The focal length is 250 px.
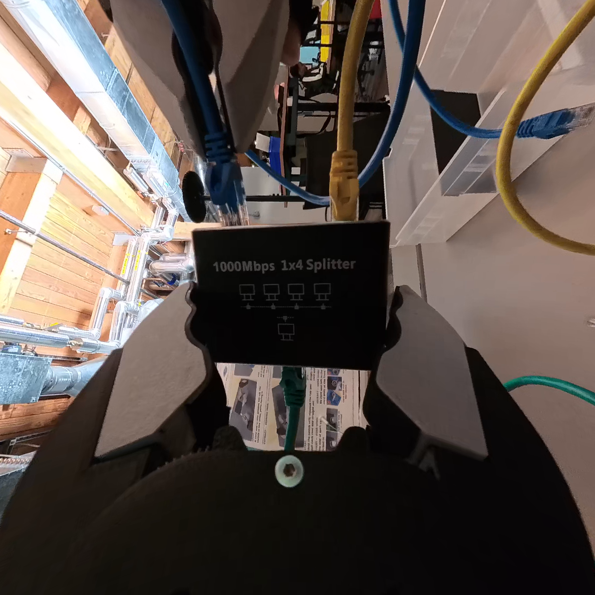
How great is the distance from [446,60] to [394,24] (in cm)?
18.8

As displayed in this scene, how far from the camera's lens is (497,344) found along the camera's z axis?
1.086 ft

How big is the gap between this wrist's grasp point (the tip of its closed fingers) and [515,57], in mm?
440

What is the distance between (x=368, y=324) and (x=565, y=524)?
0.067 m

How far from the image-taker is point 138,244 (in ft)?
9.698

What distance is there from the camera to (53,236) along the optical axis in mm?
2484

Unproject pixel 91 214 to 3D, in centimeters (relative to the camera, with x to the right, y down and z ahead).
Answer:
(-239.0, -96.0, 290.1)

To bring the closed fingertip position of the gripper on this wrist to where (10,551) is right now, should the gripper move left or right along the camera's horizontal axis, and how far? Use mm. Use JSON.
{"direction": "left", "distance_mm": 49}

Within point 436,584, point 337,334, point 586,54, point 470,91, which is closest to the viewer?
point 436,584

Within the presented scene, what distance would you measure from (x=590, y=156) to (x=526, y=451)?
1.067 ft

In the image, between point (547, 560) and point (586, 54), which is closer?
point (547, 560)

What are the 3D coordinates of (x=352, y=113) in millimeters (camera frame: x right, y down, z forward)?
(21, -71, 97)

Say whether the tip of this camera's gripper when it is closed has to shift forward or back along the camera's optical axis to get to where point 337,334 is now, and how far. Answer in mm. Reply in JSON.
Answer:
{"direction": "back", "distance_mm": 39}

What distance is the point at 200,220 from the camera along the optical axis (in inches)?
85.11

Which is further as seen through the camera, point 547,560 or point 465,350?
point 465,350

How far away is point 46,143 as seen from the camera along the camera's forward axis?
197.9 cm

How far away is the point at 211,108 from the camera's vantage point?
3.76 inches

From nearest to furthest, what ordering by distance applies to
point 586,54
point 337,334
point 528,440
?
point 528,440 → point 337,334 → point 586,54

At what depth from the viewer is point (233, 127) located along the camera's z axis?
0.098 meters

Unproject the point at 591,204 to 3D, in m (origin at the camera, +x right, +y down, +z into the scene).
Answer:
(0.270, -0.085, 0.229)

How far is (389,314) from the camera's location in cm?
10.6

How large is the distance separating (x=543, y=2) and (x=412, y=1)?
0.282 metres

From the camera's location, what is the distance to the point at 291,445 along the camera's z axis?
139 mm

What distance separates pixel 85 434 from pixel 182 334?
0.037m

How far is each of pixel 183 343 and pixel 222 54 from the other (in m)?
0.103

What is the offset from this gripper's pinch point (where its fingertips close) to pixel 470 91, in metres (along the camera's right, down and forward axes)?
(0.266, -0.308, 0.240)

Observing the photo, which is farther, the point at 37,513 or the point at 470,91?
the point at 470,91
